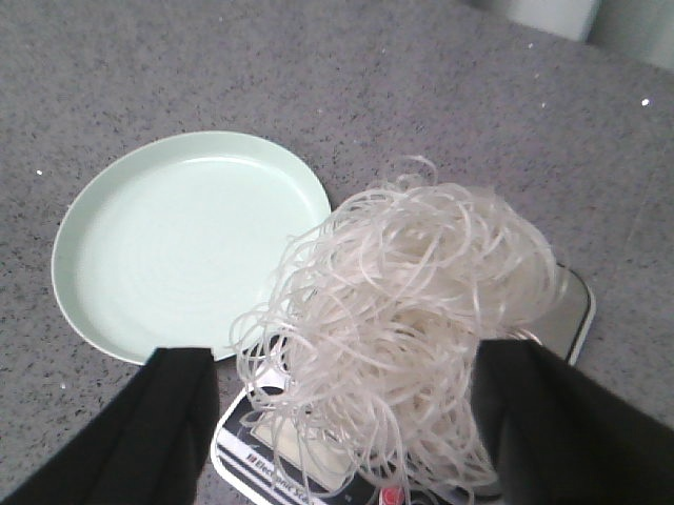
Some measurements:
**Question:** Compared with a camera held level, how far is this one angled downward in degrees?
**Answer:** 59°

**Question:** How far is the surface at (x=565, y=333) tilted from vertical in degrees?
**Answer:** 52°

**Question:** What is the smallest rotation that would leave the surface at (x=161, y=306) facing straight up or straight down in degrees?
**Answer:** 3°

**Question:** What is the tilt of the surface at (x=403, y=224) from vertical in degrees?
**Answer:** 61°

